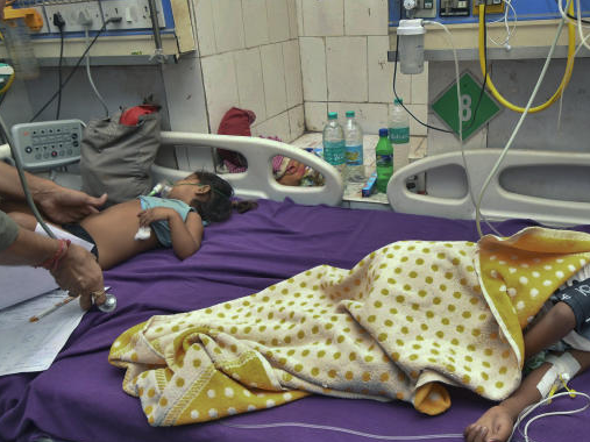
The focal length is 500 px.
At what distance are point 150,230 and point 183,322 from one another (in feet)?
2.13

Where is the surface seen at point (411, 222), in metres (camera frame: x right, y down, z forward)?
(0.46, 0.00, 1.93)

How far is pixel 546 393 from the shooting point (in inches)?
44.3

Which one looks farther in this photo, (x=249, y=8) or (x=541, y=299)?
(x=249, y=8)

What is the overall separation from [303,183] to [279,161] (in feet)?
0.64

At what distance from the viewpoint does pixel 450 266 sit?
1302 millimetres

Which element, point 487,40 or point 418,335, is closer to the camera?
point 418,335

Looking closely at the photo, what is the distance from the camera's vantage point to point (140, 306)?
5.38ft

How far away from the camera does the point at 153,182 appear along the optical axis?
255 cm

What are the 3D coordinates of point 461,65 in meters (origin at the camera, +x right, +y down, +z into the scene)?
(0.64, -0.59, 1.79)

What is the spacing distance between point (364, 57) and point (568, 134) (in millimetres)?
1488

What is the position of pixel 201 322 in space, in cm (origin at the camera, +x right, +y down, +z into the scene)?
(-23, 26, 142)

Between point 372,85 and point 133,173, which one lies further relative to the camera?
point 372,85

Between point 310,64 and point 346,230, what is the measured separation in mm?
1587

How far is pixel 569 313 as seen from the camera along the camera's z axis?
3.61ft

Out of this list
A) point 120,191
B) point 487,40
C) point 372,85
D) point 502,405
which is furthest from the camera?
point 372,85

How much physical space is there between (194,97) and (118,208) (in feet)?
2.08

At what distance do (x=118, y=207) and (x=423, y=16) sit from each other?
1.38m

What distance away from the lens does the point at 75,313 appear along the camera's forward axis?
1.66 m

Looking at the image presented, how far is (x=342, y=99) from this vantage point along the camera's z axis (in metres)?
3.11

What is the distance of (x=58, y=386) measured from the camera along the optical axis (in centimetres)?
139

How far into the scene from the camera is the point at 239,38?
254 centimetres

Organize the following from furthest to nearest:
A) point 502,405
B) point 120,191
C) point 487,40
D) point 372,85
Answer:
point 372,85 > point 120,191 > point 487,40 > point 502,405
